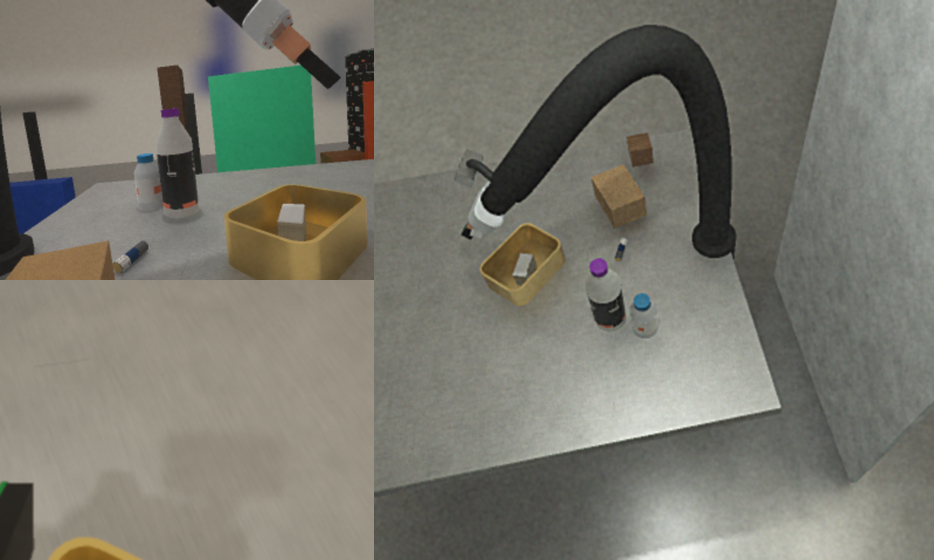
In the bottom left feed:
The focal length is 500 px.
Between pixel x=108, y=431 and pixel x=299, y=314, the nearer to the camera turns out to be pixel x=108, y=431.
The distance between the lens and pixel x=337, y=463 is 35.6 cm.
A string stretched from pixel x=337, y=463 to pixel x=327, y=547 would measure 5.9 cm.
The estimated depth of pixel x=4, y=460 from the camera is 31.7 cm.
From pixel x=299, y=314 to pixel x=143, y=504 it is 20.1 cm.
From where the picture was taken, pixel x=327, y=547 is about 32.8 cm away.
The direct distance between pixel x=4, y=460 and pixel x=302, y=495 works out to 19.7 cm.
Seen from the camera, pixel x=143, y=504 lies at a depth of 32.0 cm.
